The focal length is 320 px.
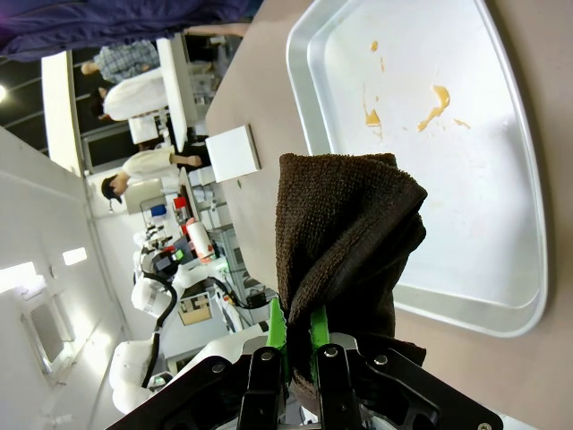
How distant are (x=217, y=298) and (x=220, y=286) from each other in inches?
14.85

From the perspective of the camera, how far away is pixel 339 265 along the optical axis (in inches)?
4.69

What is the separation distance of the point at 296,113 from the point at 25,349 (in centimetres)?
285.3

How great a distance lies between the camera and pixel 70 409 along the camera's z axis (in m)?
2.16

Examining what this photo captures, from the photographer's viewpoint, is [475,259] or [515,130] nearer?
[515,130]

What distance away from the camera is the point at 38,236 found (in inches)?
112.22

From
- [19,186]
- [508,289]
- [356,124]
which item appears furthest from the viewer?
[19,186]

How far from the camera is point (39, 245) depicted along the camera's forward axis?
283.8 cm

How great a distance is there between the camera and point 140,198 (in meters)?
5.21

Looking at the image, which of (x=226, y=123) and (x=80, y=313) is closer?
(x=226, y=123)

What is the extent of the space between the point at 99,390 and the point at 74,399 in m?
0.72

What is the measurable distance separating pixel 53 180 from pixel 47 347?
2.46m

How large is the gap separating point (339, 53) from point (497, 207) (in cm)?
24.7

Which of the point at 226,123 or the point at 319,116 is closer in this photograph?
the point at 319,116

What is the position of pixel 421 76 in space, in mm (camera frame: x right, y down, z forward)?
(119, -129, 254)

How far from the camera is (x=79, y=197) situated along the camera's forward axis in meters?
4.72

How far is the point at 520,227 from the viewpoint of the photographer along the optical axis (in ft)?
0.68

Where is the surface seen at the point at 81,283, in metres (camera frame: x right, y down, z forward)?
(-2.800, 0.846, 3.804)

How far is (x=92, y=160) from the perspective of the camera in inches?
205.26

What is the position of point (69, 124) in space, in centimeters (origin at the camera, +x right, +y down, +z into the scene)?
(-382.1, -169.7, 467.4)

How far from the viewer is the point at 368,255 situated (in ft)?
0.40

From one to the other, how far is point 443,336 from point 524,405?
12.6cm

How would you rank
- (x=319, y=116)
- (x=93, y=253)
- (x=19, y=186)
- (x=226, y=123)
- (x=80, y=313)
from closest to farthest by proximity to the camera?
(x=319, y=116), (x=226, y=123), (x=19, y=186), (x=80, y=313), (x=93, y=253)
